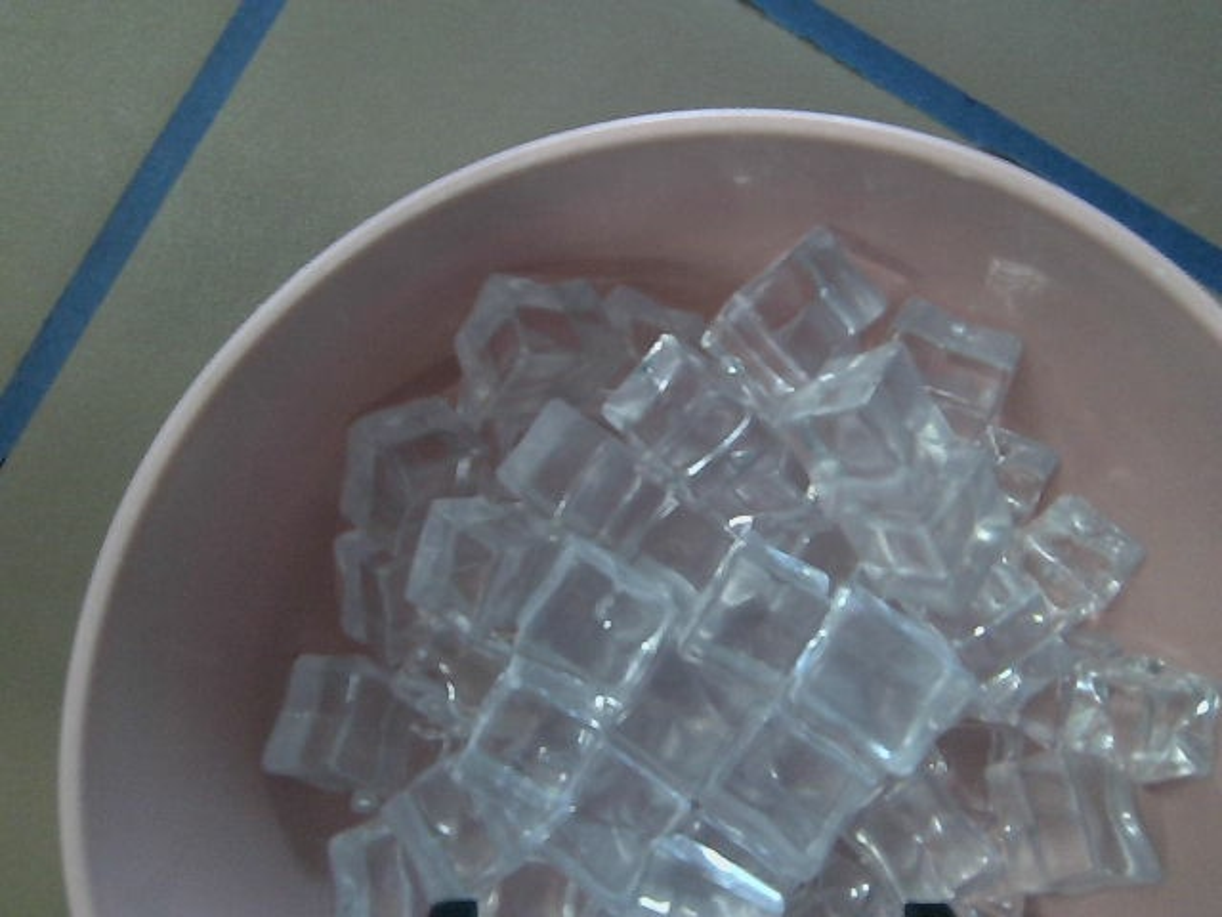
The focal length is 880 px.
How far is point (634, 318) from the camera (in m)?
0.172
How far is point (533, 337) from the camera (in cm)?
16.8
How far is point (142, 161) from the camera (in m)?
0.232
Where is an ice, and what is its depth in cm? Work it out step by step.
Pixel: (795, 316)
Edges: (731, 370), (857, 270)
Size in the image = √((857 − 731)² + (370 − 270)²) = 161 px
Actual size ≈ 2.8 cm
Distance = focal length × actual size ÷ size in the image = 880 × 2.8 ÷ 161 = 15.3 cm
